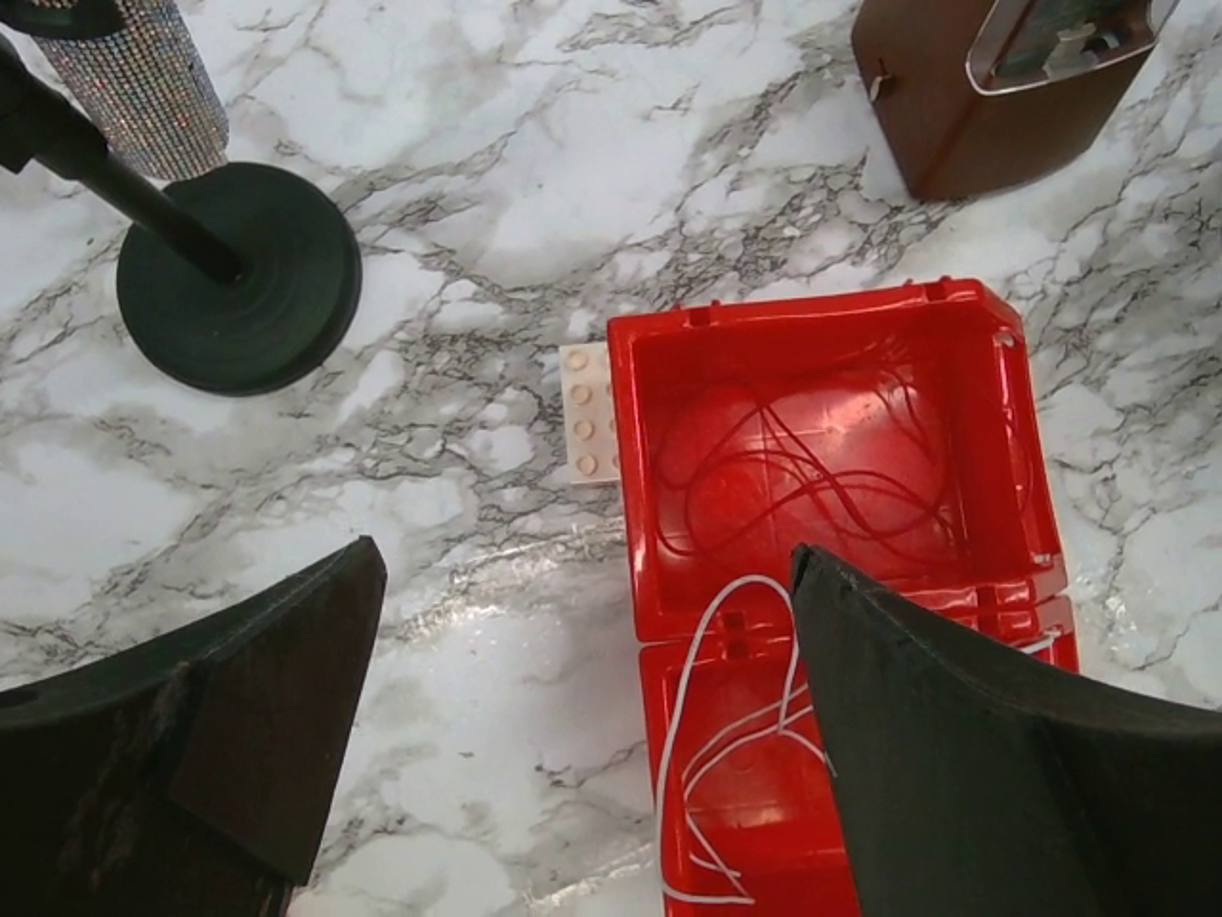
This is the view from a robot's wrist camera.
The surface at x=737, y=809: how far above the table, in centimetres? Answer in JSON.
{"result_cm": 0.0}
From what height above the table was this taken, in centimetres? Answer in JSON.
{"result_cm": 34.8}
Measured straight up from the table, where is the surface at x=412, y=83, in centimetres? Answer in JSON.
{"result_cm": 0.0}
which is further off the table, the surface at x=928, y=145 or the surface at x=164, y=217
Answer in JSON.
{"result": "surface at x=164, y=217"}
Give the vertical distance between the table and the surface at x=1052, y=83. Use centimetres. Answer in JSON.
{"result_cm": 6.8}
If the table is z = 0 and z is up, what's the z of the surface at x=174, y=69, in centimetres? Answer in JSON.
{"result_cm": 14.9}
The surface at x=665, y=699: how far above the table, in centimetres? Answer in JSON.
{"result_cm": 7.8}
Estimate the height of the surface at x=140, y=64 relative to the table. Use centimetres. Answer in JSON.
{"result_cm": 15.9}
